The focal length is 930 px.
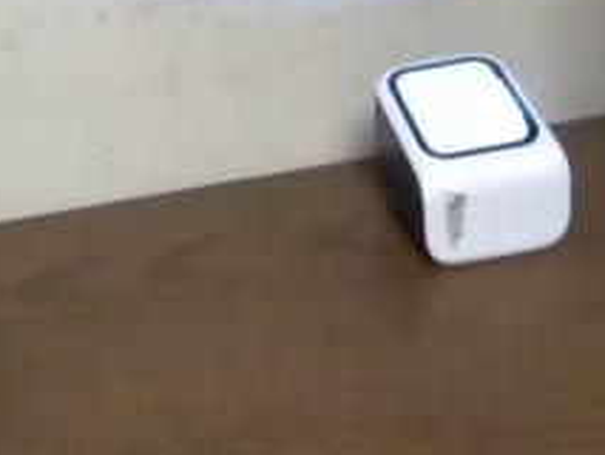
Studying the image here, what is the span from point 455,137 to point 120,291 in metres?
0.225

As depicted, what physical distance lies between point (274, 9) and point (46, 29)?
15.8 cm

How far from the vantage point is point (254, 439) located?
0.472 metres

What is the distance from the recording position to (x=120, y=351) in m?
0.536

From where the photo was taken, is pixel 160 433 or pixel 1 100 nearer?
pixel 160 433

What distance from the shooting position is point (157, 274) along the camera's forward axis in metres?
0.602

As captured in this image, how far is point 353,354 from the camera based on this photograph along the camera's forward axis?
20.83 inches

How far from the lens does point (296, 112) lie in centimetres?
69.5

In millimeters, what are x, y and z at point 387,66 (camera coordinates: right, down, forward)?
(56, -115, 698)

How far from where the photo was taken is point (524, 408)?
490 mm

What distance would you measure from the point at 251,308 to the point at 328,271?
5.9cm

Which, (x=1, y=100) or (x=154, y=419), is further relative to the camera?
(x=1, y=100)

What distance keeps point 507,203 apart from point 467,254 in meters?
0.038

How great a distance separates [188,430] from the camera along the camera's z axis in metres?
0.478

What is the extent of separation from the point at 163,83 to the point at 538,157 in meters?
0.250

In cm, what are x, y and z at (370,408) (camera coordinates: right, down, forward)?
(3.2, 9.2, 49.0)

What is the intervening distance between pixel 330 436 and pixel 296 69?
299mm

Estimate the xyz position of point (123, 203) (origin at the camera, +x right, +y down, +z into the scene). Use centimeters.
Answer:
(-13.5, -1.8, 68.8)

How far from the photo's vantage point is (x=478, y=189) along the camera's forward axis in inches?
22.61

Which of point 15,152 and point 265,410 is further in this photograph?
point 15,152

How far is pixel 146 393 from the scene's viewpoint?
1.649 ft
